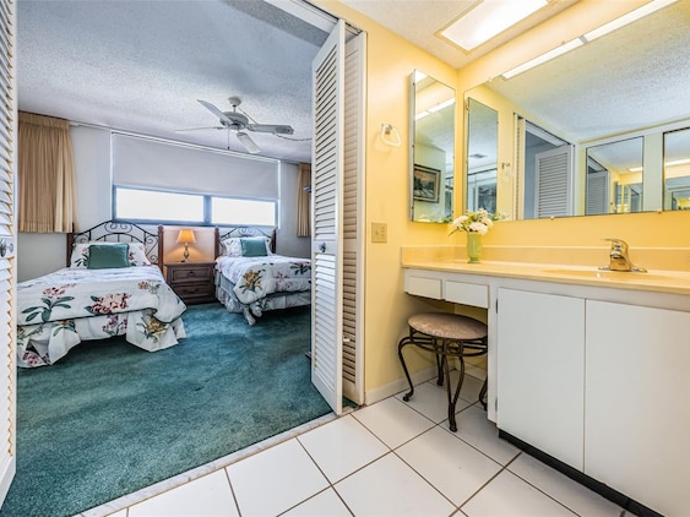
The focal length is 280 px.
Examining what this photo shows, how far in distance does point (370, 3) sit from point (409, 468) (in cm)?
236

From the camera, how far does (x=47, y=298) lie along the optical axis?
210 centimetres

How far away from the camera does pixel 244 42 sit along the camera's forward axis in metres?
2.18

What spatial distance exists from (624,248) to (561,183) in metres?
0.54

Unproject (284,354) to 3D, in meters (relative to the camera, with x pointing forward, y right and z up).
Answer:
(2.41, -0.53, -0.83)

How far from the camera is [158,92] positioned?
2.86 m

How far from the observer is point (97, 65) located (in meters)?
2.43

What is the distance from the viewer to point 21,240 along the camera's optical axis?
336 cm

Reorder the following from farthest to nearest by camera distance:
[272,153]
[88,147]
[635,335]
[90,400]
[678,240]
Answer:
[272,153] → [88,147] → [90,400] → [678,240] → [635,335]

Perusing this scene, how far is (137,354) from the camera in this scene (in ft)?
7.69

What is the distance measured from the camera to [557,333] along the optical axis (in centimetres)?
117

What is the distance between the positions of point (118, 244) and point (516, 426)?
4.42m

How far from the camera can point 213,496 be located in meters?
1.07

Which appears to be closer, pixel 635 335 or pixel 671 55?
pixel 635 335

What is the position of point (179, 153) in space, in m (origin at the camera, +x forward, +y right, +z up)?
(4.32, -2.61, 1.65)

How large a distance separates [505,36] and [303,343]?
2.79m

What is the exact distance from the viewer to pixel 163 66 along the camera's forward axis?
8.06 ft

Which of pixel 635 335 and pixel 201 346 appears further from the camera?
pixel 201 346

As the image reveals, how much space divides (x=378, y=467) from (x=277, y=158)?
197 inches

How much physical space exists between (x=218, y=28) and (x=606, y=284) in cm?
279

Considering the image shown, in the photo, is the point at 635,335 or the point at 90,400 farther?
the point at 90,400

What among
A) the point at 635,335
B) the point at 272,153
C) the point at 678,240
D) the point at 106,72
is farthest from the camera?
the point at 272,153

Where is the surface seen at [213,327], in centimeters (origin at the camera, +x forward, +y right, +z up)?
(310, -148, -78)
